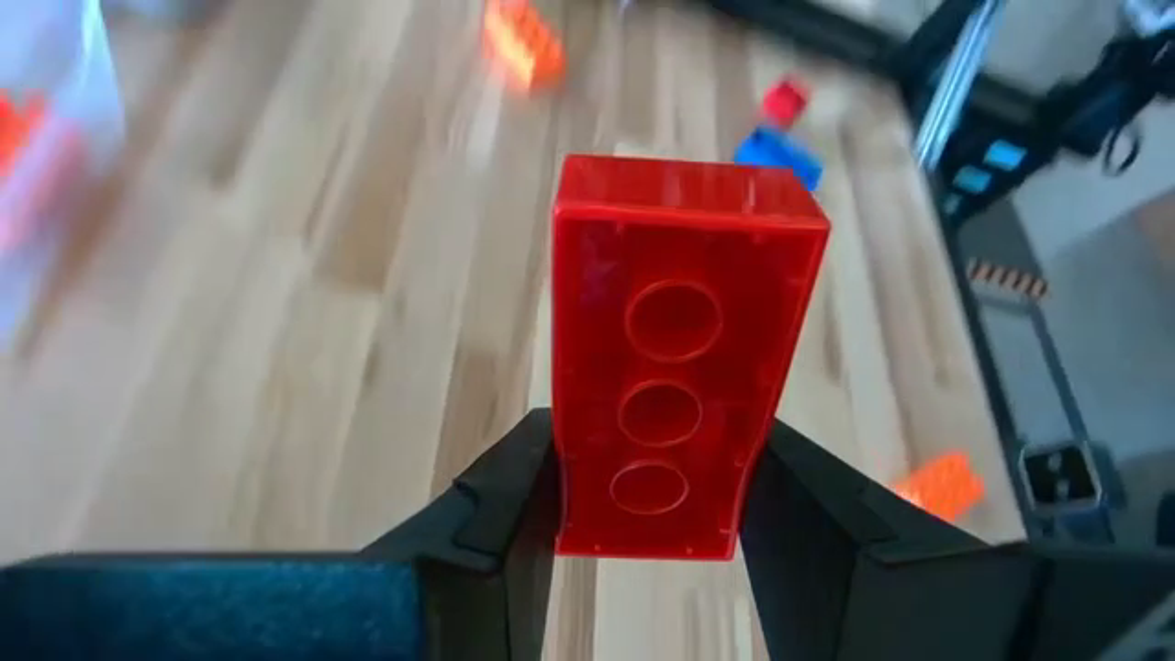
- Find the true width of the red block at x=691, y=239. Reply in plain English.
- About 3.2 cm, judging by the image.
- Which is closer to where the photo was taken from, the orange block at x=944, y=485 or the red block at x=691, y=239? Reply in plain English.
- The red block is nearer.
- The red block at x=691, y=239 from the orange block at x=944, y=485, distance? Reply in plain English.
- Somewhere around 39.9 cm.
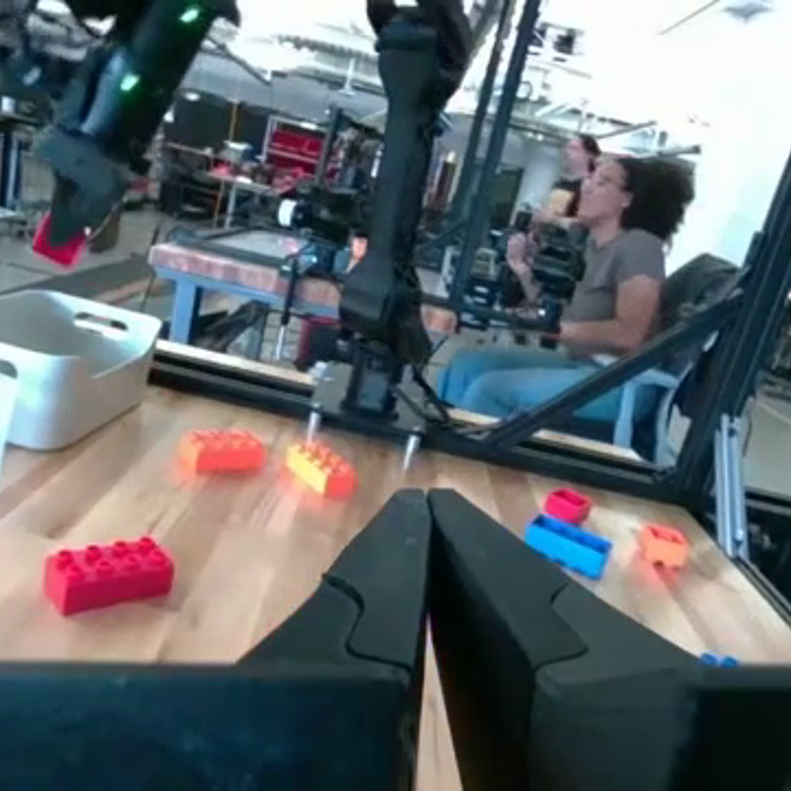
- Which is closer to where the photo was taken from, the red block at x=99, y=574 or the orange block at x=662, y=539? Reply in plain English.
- The red block is nearer.
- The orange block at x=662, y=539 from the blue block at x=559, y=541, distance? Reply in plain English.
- Somewhere around 11.9 cm.
